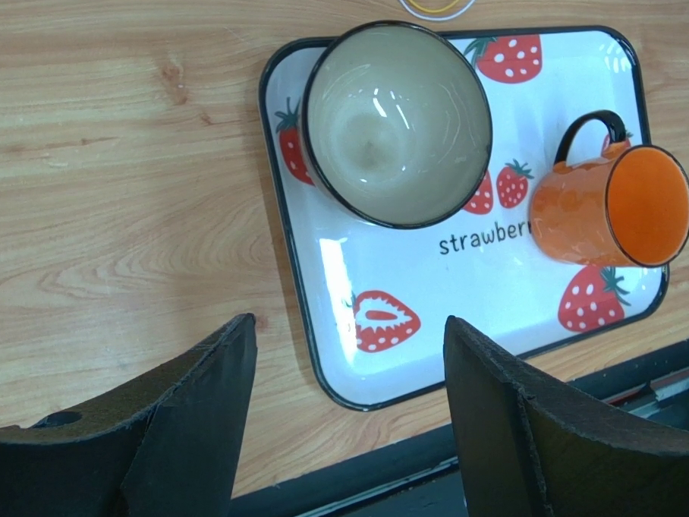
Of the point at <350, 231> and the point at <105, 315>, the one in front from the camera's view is the point at <105, 315>.
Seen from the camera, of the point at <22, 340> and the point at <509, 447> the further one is the point at <22, 340>.
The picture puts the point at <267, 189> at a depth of 35 centimeters.
